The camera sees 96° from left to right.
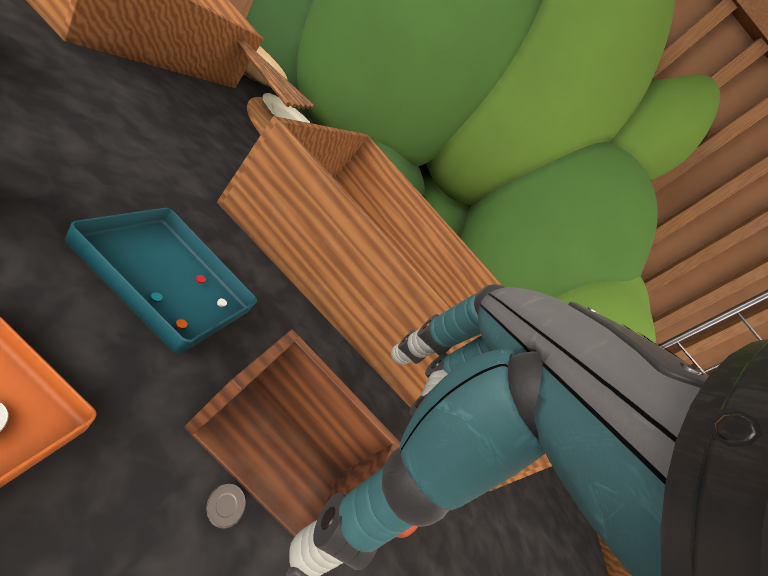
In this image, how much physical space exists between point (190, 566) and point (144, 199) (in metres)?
0.531

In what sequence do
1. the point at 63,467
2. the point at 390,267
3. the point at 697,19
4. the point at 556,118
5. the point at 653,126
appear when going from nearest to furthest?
the point at 63,467 → the point at 390,267 → the point at 556,118 → the point at 653,126 → the point at 697,19

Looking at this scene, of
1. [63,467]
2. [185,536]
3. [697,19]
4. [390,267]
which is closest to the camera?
[63,467]

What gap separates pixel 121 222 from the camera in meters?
0.497

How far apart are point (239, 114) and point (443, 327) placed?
1139mm

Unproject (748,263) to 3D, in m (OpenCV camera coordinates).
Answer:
(1.898, -0.128, 1.786)

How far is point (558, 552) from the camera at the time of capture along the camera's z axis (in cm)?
79.7

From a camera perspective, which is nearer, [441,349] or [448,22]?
[441,349]

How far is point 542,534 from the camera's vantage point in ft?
2.611

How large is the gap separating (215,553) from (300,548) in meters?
0.357

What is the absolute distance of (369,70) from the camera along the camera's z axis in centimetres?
121.6

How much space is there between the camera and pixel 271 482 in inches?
17.09

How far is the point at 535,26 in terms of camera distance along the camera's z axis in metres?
1.184

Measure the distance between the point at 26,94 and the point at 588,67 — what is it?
1488 millimetres

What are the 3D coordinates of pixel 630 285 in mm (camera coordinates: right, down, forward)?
(1001, -10, 1393)

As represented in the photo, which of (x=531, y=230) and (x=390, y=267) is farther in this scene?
(x=531, y=230)

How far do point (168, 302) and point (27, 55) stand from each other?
0.532 metres

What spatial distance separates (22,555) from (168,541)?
0.106 m

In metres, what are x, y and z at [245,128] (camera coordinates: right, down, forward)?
(-0.405, -0.466, 1.003)

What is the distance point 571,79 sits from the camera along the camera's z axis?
1.193 metres

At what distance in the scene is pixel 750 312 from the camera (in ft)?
6.041

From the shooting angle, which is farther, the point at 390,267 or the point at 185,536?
the point at 390,267

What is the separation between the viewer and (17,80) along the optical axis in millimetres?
545
